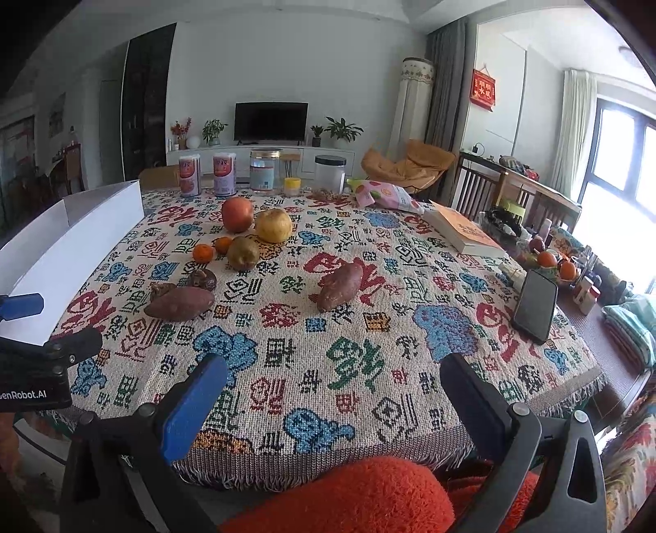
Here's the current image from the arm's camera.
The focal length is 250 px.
Question: Seen from the camera, in which direction would pushing the book sideways never bring it nearer to the red apple: right or left?
Answer: right

Question: If I tell you to grab whichever is farther right in the image, which do you take, the phone or the sweet potato?
Answer: the phone

Question: If the sweet potato were pushed a little toward the left edge of the frame, would it get farther from the centre?
Answer: yes

Question: Suppose I mirror this picture across its vertical axis. Would the phone then appear on the right or left?
Answer: left

Question: If this photo were flipped top-to-bottom, which side of the yellow pear @ (274, 224) would the book be on: right or left?
Answer: right

Question: If the phone were perfectly sharp in this shot, would any blur on the book come from it being behind the focus or in front of the focus?
Answer: behind the focus

